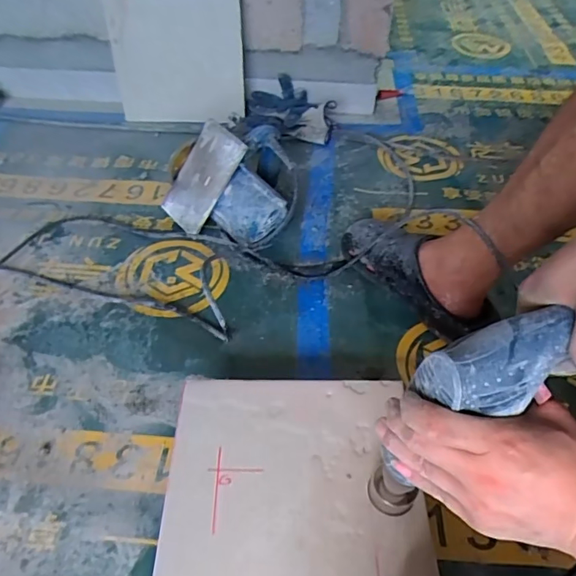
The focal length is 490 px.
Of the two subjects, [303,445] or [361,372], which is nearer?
[303,445]

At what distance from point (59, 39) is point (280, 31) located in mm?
444

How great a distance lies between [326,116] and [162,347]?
59.8cm

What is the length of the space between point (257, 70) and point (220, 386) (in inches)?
28.54

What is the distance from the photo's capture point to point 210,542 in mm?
447

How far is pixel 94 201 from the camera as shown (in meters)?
0.847

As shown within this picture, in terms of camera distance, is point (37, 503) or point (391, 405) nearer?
point (391, 405)

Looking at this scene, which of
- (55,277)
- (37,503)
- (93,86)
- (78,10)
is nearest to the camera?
(37,503)

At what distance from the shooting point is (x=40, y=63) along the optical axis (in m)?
1.005

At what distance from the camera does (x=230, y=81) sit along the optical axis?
1013 millimetres

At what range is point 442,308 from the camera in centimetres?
64.4

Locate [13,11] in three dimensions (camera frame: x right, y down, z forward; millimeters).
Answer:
(-524, -527, 926)

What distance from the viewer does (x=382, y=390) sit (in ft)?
1.827

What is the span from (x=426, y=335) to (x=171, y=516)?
40.2 cm

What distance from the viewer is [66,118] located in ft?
3.345

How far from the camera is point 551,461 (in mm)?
294

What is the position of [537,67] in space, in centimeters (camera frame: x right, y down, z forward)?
(65.3, -57.8, 126.9)

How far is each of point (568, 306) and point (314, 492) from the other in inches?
11.73

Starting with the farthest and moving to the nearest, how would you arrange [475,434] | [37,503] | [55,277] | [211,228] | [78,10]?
[78,10] > [211,228] > [55,277] > [37,503] > [475,434]

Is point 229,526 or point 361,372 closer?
point 229,526

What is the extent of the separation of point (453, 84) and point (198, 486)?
3.689 ft

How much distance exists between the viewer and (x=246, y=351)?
64.6 cm

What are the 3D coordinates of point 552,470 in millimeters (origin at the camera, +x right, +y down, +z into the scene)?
(160, 110, 293)
